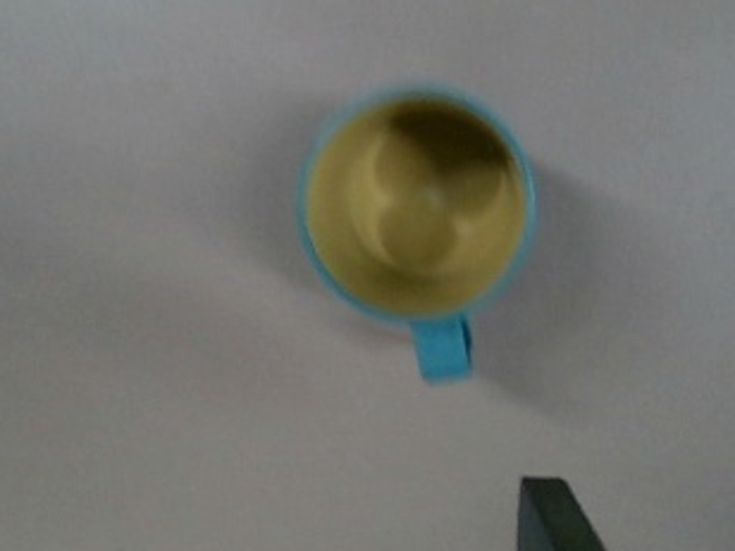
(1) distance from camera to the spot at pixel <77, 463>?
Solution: 450 mm
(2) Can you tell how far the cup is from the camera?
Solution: 412 mm
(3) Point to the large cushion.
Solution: I can't answer that: there isn't a large cushion in the photo.
